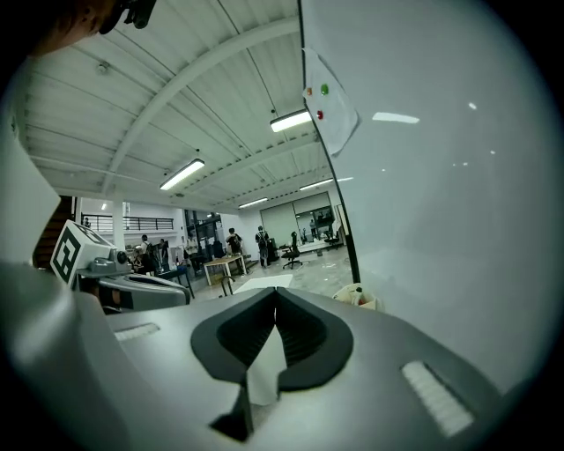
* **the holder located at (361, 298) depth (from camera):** 37.4 cm
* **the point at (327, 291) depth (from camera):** 222.2 cm
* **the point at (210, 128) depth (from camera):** 160.4 cm
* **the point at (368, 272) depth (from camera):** 32.0 cm
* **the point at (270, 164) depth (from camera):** 311.9 cm
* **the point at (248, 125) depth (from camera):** 178.5 cm
